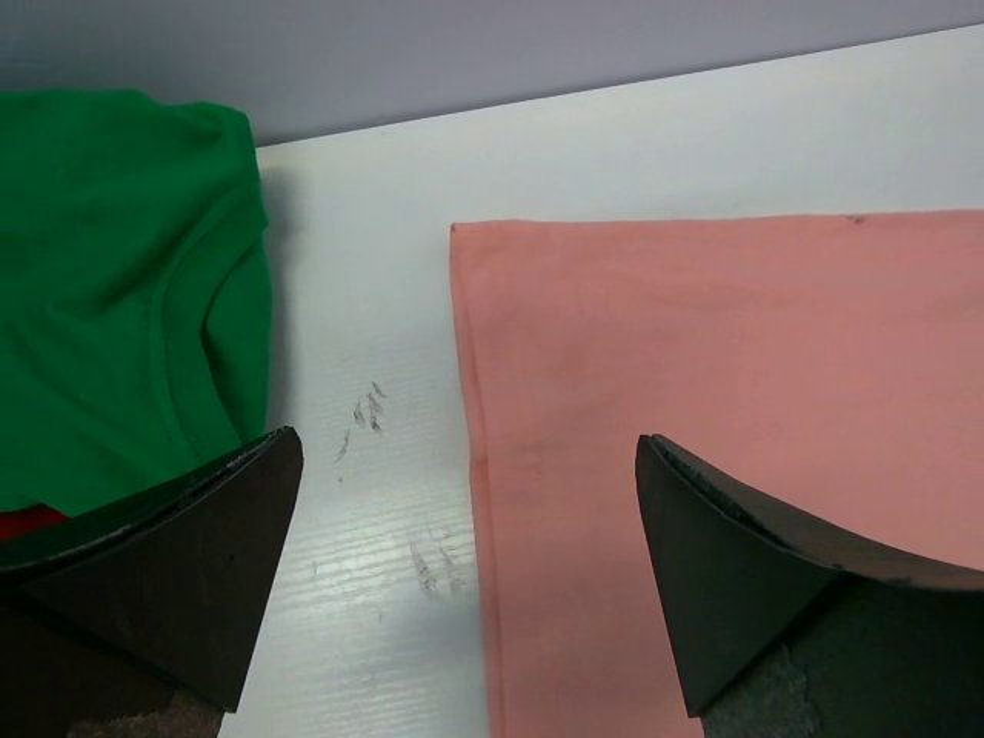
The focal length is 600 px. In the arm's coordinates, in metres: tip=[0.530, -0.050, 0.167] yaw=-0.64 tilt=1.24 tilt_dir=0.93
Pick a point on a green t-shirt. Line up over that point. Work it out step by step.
Green t-shirt: pixel (134, 277)
Where the gripper would land: (479, 519)
Gap right in the image ≈ -0.150 m
Gap up in the image ≈ 0.091 m
Image right, in the arm's axes = (cos(yaw), sin(yaw)) = (cos(-0.64), sin(-0.64)) = (0.802, -0.597)
Image up, in the arm's axes = (-sin(yaw), cos(yaw)) = (0.597, 0.802)
Move = gap right * image right + gap up * image up = -0.150 * (0.802, -0.597) + 0.091 * (0.597, 0.802) = (-0.066, 0.163) m
Goal = tip + move = (0.530, -0.050) + (-0.066, 0.163) = (0.464, 0.113) m
Distance to move = sqrt((-0.066)^2 + 0.163^2) = 0.176 m
Lined up to begin with (within 0.02 m)? 0.176 >= 0.02, so no
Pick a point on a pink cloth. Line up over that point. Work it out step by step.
Pink cloth: pixel (804, 352)
Where the gripper would land: (479, 519)
Gap right in the image ≈ 0.171 m
Gap up in the image ≈ 0.087 m
Image right, in the arm's axes = (cos(yaw), sin(yaw)) = (cos(-0.64), sin(-0.64)) = (0.802, -0.597)
Image up, in the arm's axes = (-sin(yaw), cos(yaw)) = (0.597, 0.802)
Move = gap right * image right + gap up * image up = 0.171 * (0.802, -0.597) + 0.087 * (0.597, 0.802) = (0.189, -0.032) m
Goal = tip + move = (0.530, -0.050) + (0.189, -0.032) = (0.719, -0.082) m
Distance to move = sqrt(0.189^2 + (-0.032)^2) = 0.192 m
Lined up to begin with (within 0.02 m)? 0.192 >= 0.02, so no
